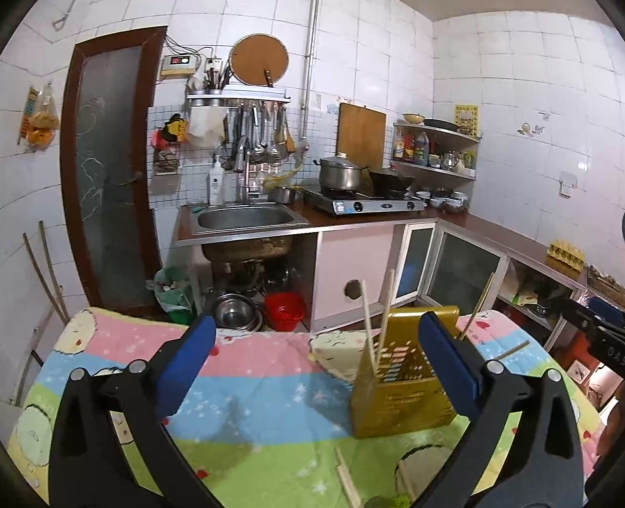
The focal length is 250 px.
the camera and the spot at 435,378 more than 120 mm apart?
yes
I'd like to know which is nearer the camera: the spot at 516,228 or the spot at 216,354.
spot at 216,354
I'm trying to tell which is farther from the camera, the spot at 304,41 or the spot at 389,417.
spot at 304,41
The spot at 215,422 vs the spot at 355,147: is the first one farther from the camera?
no
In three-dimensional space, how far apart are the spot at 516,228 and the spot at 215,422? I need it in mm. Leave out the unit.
2080
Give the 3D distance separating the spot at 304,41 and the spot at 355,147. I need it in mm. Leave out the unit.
855
